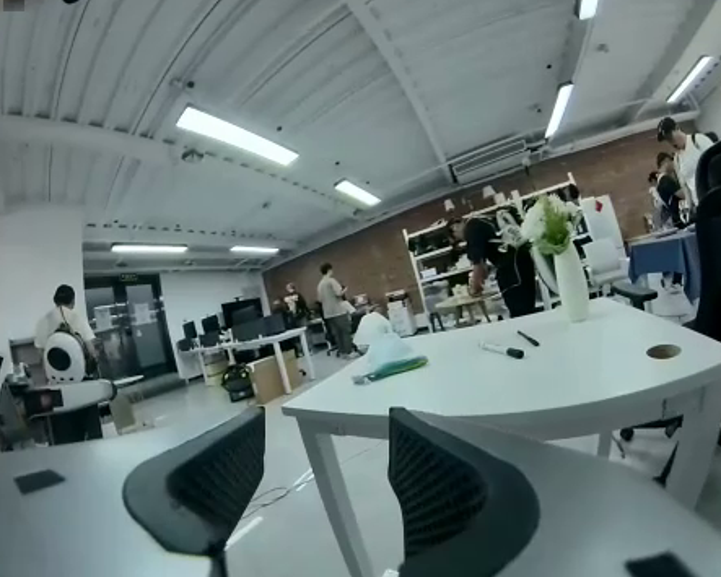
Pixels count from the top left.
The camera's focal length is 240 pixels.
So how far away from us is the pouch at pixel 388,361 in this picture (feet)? 2.0
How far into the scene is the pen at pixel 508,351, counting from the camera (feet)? 1.6
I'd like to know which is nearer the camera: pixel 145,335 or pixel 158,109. pixel 158,109
